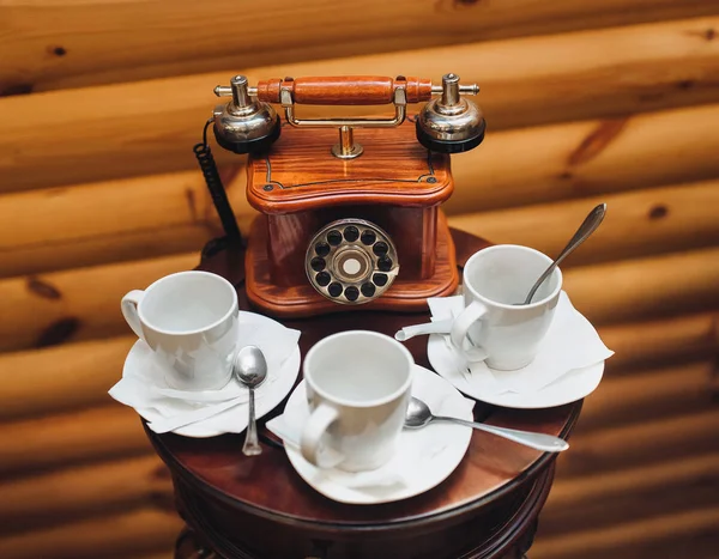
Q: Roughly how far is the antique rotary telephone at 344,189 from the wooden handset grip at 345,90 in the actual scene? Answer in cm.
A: Approximately 8.4 centimeters.
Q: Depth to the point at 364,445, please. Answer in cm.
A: Around 82.7 centimeters.
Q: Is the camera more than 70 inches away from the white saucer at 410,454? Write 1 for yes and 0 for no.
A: 0
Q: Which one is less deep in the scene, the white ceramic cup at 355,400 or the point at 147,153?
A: I'd say the white ceramic cup at 355,400.
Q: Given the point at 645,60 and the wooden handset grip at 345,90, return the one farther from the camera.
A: The point at 645,60 is further.
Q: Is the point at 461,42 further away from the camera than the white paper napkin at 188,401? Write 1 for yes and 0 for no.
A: 1
